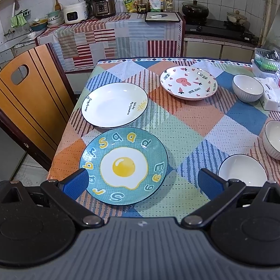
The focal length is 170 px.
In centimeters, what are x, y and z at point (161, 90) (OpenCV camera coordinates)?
(7.1, -16.4, 56.4)

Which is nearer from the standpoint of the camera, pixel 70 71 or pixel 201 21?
pixel 201 21

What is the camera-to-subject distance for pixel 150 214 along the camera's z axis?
327 mm

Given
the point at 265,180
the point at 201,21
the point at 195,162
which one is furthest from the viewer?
the point at 201,21

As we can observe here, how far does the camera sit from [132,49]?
1335 mm

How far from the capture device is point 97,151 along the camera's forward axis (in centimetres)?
41.4

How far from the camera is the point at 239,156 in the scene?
0.33m

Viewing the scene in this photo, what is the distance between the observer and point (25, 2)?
116.4cm

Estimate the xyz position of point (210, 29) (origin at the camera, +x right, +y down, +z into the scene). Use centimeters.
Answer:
(59.9, -93.3, 116.9)

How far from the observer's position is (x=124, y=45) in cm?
130.5

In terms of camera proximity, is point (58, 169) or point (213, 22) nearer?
point (58, 169)

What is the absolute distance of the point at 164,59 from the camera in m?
0.69

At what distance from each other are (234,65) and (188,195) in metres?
0.64

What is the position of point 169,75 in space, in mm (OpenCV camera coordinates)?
(108, -230, 586)

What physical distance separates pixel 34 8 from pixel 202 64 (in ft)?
6.42

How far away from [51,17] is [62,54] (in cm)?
48.7

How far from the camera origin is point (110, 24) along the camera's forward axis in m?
1.16

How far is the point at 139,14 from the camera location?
1258mm

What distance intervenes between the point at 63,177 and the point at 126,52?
50.76 inches

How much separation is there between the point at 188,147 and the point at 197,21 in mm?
1401

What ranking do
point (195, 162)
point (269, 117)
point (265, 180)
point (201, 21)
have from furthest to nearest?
point (201, 21) → point (269, 117) → point (195, 162) → point (265, 180)

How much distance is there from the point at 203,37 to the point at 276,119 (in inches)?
43.16

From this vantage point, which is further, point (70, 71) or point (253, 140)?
point (70, 71)
